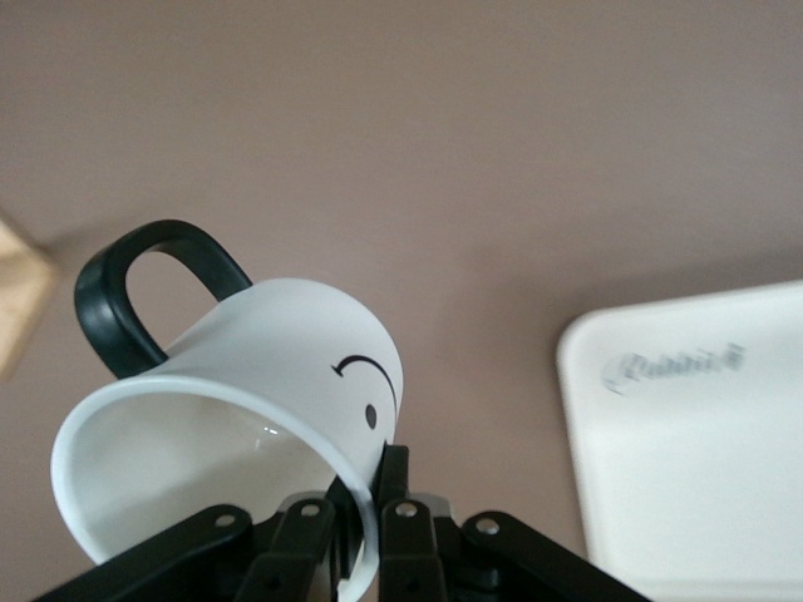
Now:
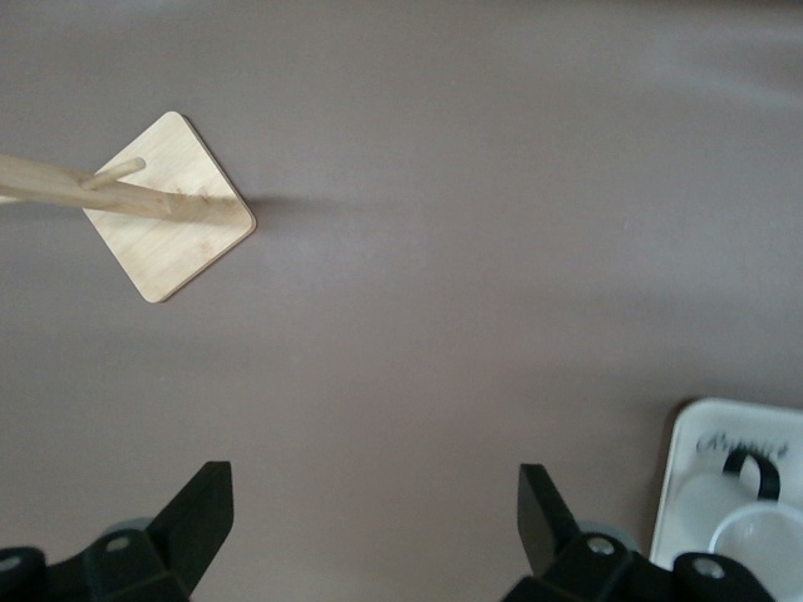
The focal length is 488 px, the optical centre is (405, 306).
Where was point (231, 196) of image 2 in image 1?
[24, 250]
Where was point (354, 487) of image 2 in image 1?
hidden
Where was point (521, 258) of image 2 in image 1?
[313, 212]
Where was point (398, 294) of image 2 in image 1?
[203, 300]
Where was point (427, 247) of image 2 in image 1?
[214, 236]
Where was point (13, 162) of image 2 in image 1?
out of view
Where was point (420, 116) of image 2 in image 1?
[164, 92]
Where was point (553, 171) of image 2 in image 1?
[314, 93]
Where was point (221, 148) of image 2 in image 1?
[8, 205]
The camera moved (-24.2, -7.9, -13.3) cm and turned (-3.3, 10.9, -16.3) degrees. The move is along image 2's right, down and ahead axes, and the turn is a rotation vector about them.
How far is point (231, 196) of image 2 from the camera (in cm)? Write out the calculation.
In image 1: (24, 250)
Lens distortion: small
With the camera's turn undone = (24, 250) rotated by (3.3, -10.9, 16.3) degrees = (-116, 66)
Disparity in x = -116 - 231 = -347 px
Pixels from centre = -116 - 405 = -521 px
Depth = (focal length * move right - pixels from centre * move ahead) / disparity = (488 * (-24.2) - (-521) * (-13.3)) / (-347) = (-11809.6 - 6929.3) / (-347) = -18738.9 / (-347) = 54.0 cm
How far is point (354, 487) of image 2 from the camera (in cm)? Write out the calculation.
In image 1: hidden, so can't triangulate
Depth by eye ≈ 55.4 cm
